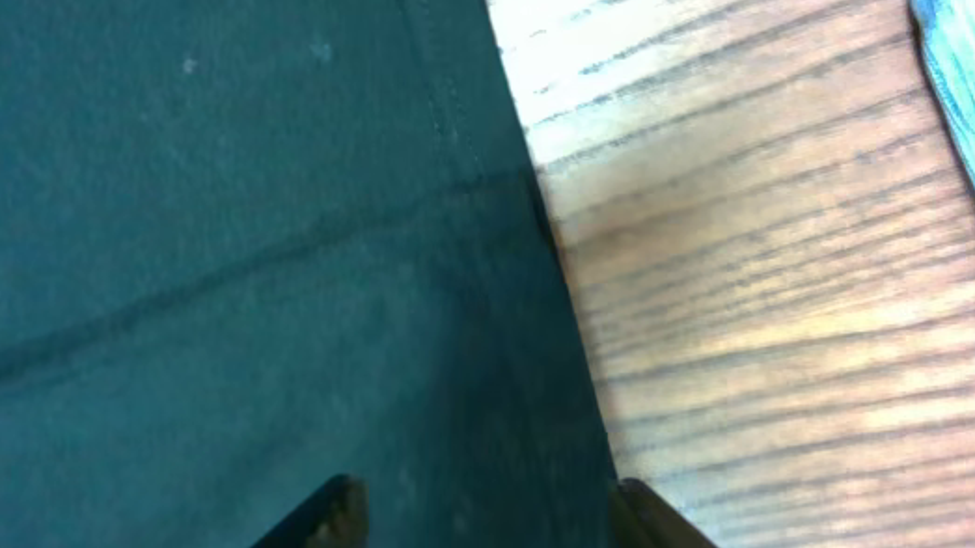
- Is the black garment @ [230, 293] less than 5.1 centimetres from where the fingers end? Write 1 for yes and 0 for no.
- 0
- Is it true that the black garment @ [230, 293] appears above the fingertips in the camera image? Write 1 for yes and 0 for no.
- 1
